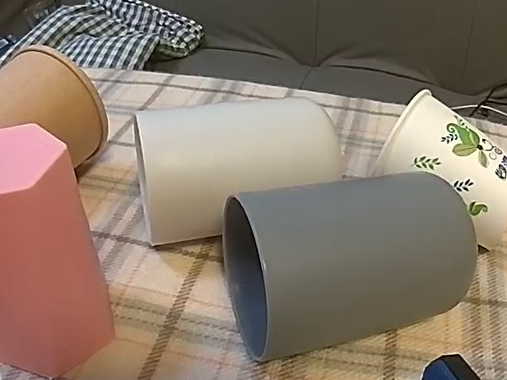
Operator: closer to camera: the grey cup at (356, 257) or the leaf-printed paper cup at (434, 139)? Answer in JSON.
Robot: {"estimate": "grey cup"}
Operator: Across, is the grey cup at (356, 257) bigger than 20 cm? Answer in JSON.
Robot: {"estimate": false}
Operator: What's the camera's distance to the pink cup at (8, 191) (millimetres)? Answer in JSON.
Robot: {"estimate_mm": 163}
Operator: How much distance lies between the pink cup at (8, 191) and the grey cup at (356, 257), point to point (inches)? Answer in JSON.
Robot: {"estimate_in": 5.1}
